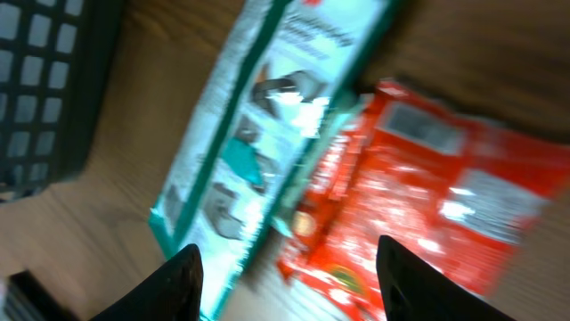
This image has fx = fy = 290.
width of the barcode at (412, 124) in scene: 0.7 in
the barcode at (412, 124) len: 1.6 in
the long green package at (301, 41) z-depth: 6.8 in
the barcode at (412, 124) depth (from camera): 6.5 in
